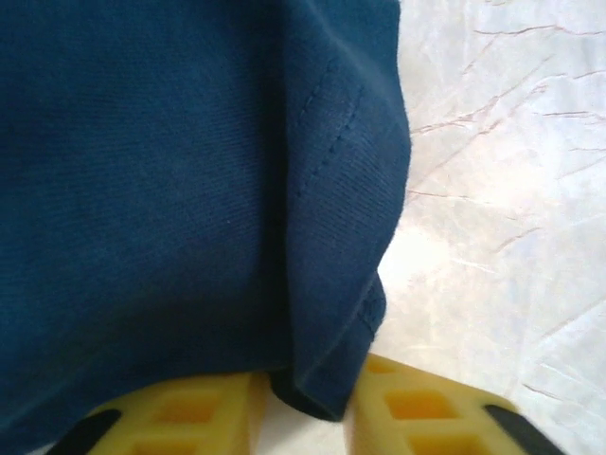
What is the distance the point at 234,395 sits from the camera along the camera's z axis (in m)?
0.068

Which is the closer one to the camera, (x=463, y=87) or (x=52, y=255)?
(x=52, y=255)

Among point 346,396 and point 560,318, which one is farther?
point 560,318

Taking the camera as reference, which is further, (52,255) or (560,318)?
(560,318)

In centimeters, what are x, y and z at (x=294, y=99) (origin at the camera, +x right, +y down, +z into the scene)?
(-0.1, -2.3, 6.5)

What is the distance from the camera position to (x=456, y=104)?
0.323 ft

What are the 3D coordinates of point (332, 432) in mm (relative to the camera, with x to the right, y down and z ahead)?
(10, 56, 102)

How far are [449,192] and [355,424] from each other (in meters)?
0.064

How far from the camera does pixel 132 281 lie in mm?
64

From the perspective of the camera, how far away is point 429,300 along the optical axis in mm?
105

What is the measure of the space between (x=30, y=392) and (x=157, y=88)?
0.058 meters

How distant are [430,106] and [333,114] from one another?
0.045 m

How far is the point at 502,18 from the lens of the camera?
9.9 cm

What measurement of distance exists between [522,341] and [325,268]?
3.60 inches

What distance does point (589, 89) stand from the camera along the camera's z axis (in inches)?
4.41

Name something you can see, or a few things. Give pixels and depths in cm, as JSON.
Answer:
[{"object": "navy cloth", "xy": [327, 313], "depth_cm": 6.7}]

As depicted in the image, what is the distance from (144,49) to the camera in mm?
66

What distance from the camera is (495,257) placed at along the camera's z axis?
0.363 feet
